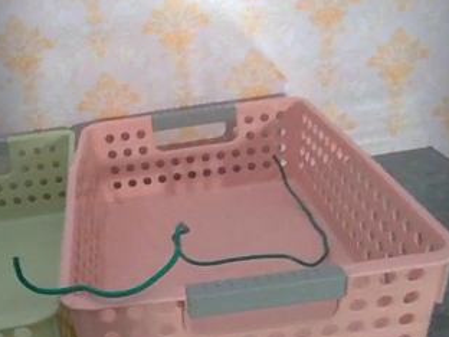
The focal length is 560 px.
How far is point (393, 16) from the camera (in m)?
0.53
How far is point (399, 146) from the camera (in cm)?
59.3
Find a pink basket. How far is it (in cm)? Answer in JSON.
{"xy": [256, 321], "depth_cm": 29.6}
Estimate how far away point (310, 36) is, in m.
0.53
